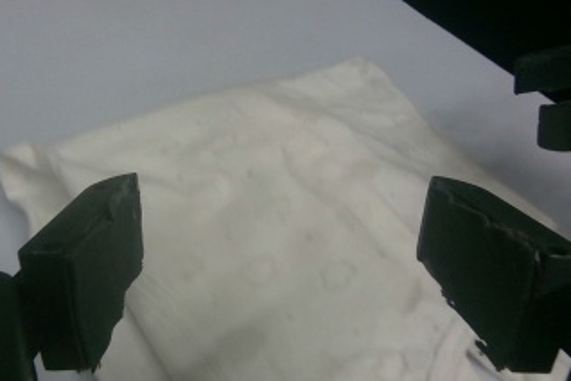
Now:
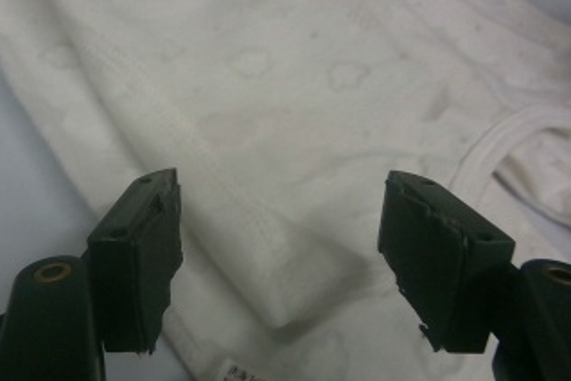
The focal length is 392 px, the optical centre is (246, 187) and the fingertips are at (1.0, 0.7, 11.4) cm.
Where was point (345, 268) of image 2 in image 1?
out of view
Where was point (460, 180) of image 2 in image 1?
[436, 370]
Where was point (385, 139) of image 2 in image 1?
[372, 336]
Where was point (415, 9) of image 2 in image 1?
[389, 202]
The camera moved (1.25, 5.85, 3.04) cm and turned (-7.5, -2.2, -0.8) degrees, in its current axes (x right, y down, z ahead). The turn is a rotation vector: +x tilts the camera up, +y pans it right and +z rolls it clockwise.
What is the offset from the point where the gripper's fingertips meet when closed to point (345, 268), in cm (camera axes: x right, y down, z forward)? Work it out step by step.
Same point in image 1: out of view, so can't triangulate
Depth by eye: about 9.5 cm
Right of the camera = (x - centre x) * depth / focal length = (345 - 246) * 9.5 / 392 = 2.4 cm
Down from the camera = (y - centre y) * depth / focal length = (268 - 187) * 9.5 / 392 = 2.0 cm
Offset = (right, down, depth) - fingertips = (2.4, 2.0, 9.5) - (1.0, 0.7, 11.4) = (1.4, 1.3, -1.9) cm
Would the fingertips close on that exact spot? yes
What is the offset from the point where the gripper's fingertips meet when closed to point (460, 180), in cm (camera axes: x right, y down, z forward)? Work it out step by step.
Same point in image 1: (436, 370)
Lens distortion: small
With the camera's turn undone = (436, 370) rotated by (7.5, 2.2, 0.8) degrees = (443, 316)
Shift in y = 316 - 180 = 136 px
Pixels from centre = 316 - 187 = 129 px
Depth = (focal length * move down - pixels from centre * move ahead) / shift = (392 * 5.85 - 129 * 3.04) / 136 = (2293.2 - 392.16) / 136 = 1901.04 / 136 = 14.0 cm
Right of the camera = (x - centre x) * depth / focal length = (460 - 246) * 14.0 / 392 = 7.6 cm
Down from the camera = (y - centre y) * depth / focal length = (180 - 187) * 14.0 / 392 = -0.2 cm
Offset = (right, down, depth) - fingertips = (7.6, -0.2, 14.0) - (1.0, 0.7, 11.4) = (6.6, -0.9, 2.6) cm
Would the fingertips close on that exact spot? no
